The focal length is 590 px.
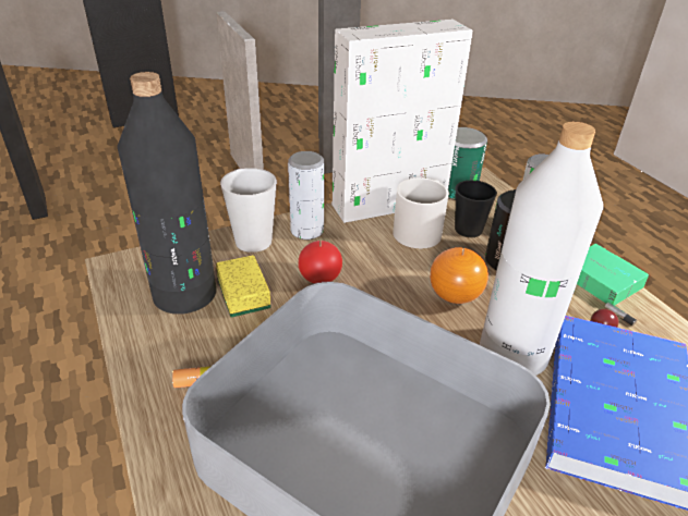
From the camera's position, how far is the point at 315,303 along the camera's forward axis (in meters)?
0.733

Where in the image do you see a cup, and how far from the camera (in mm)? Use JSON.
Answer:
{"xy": [470, 209], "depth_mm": 911}

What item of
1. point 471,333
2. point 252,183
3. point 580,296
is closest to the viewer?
point 471,333

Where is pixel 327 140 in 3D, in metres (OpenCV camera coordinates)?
(-0.081, -0.577, 2.884)

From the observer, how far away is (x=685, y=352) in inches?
28.37

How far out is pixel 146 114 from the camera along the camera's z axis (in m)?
0.642

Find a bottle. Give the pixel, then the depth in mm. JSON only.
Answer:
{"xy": [544, 252], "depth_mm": 605}

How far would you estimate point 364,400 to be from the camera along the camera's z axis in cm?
68.3

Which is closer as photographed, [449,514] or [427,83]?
[449,514]

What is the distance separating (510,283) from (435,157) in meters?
0.367

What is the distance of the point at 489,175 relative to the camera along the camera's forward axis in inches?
43.86

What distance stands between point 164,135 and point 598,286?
0.616 meters

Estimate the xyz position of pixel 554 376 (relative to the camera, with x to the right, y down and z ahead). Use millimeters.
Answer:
(255, 144, 710)

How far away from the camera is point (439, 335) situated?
2.187 ft

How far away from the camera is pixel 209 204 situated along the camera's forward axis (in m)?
2.744

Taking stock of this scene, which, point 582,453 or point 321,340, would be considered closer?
point 582,453

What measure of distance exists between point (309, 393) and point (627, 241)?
232.0cm

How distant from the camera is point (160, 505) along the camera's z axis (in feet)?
1.898

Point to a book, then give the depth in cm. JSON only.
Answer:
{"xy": [626, 414], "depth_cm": 64.4}

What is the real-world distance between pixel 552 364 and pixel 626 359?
8.5 centimetres
